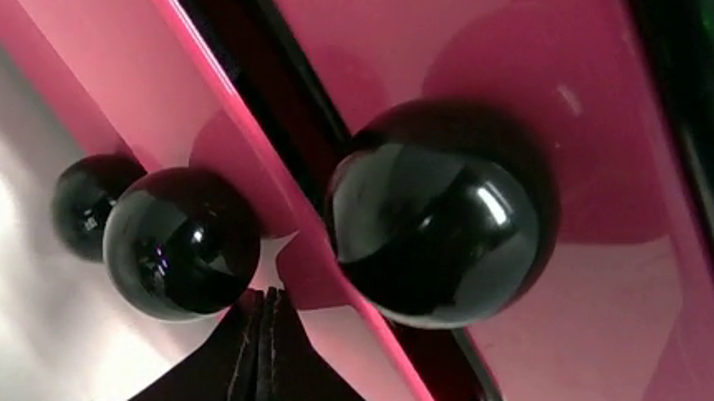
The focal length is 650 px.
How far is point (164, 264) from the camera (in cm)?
12.7
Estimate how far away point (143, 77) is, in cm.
12.6
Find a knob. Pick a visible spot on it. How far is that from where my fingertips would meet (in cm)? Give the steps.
Where the fingertips would meet: at (264, 306), depth ≈ 14.9 cm
Knob: at (441, 206), depth ≈ 7.9 cm
Forward = object depth − fingertip depth = 7.9 − 14.9 = -7.0 cm
Right of the fingertips ≈ 2.4 cm
Down from the fingertips ≈ -2.0 cm
Distance = √(forward² + right² + down²) = √((-7.0)² + 2.4² + (-2.0)²) = 7.7 cm
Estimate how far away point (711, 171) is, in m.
0.077
